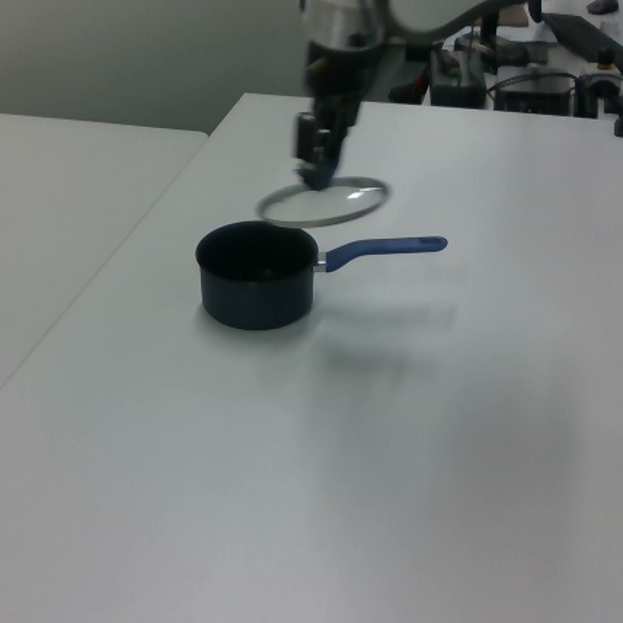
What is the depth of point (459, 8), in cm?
82.1
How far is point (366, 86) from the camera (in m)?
1.016
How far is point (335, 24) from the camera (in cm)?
95.2
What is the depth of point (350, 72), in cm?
99.0
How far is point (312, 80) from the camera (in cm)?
101.7
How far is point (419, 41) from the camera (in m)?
0.870
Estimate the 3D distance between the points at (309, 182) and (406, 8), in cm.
28.7
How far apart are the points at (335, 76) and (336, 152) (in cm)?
14.4
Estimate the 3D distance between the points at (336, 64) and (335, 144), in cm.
14.8
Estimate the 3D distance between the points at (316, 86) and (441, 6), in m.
0.213
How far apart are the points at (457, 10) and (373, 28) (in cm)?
14.4
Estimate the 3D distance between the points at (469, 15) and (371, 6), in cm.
13.9
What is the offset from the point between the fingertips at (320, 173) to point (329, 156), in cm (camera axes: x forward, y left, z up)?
1.5, -1.3, 2.5
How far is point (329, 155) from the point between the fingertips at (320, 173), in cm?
3.3
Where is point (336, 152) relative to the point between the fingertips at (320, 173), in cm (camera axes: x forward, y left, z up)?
0.5, -2.1, 2.9
